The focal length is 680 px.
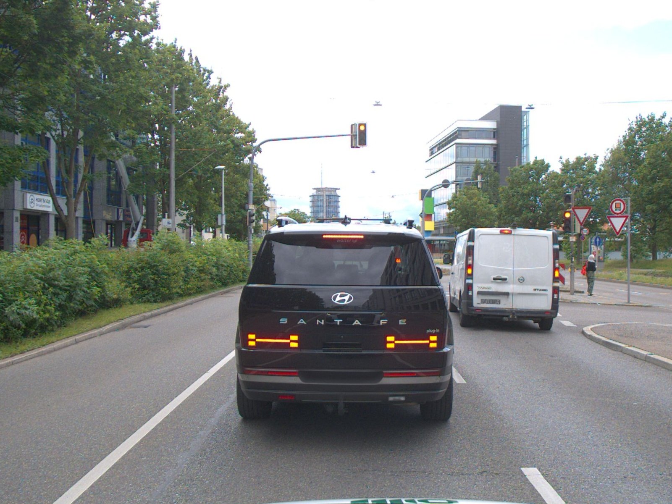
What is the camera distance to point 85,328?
13.2 meters

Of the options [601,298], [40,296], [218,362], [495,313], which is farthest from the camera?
[601,298]

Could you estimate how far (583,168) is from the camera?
5928cm

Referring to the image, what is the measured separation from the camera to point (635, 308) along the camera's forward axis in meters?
22.4

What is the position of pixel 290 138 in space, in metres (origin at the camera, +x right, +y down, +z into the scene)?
(-1.92, -4.60, 29.03)

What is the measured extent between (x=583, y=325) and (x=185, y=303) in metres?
10.6

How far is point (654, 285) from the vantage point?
32.9 meters

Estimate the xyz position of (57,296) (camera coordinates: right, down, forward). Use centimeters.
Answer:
(-504, 77, 1255)

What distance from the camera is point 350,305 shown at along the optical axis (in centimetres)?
510

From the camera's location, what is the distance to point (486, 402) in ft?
22.3

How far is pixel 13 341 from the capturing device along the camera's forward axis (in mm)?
11360

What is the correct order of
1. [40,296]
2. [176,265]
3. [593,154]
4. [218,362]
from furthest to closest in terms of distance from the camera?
[593,154] → [176,265] → [40,296] → [218,362]

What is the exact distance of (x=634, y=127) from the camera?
64151 mm

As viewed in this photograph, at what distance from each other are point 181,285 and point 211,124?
29.6m

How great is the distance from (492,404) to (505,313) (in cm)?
623

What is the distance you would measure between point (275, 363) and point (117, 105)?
2407 centimetres

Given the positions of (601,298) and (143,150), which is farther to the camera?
(143,150)

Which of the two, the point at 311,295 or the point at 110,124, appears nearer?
the point at 311,295

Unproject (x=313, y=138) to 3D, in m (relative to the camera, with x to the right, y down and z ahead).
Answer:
(-0.95, -4.57, 28.75)

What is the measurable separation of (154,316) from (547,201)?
49002 mm

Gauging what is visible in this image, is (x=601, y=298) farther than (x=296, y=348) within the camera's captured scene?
Yes

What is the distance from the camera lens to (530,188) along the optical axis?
63672mm

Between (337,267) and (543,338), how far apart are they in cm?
600
